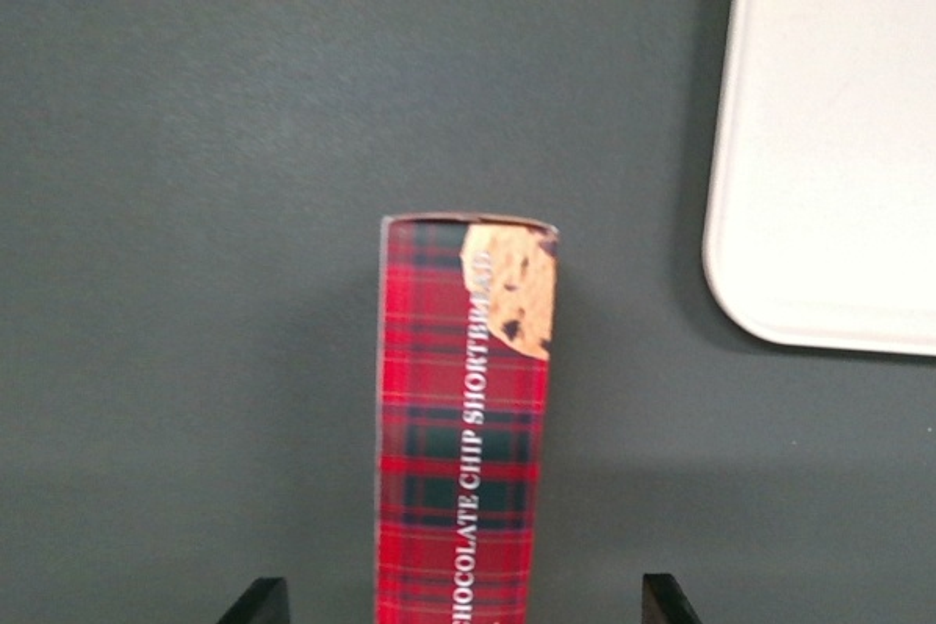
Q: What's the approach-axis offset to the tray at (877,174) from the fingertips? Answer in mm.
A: About 77 mm.
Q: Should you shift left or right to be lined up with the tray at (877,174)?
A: Right.
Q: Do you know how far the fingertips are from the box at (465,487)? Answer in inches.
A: About 1.4 in.
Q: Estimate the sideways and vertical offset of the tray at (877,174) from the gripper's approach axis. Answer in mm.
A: 149 mm to the right, 118 mm up.
